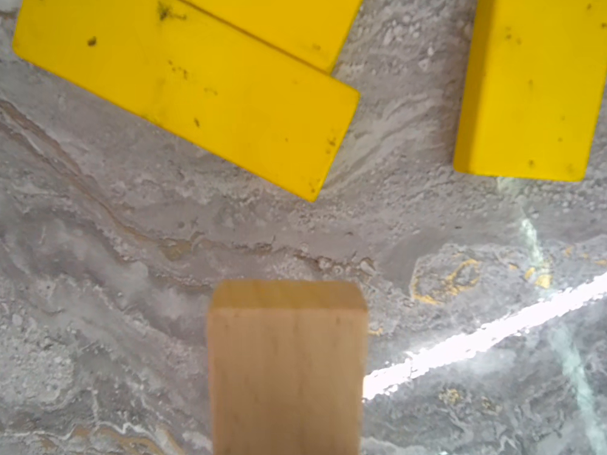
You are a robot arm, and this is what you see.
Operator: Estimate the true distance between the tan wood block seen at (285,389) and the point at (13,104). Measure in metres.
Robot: 0.119 m.
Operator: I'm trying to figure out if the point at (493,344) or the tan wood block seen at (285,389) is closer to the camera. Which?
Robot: The tan wood block seen at (285,389).
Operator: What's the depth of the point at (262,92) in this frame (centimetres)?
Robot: 10.9 cm.
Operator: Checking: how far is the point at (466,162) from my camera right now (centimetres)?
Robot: 11.1 cm.
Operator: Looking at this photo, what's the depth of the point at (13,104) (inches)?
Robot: 4.9 in.
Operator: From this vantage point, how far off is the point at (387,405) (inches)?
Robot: 5.4 in.
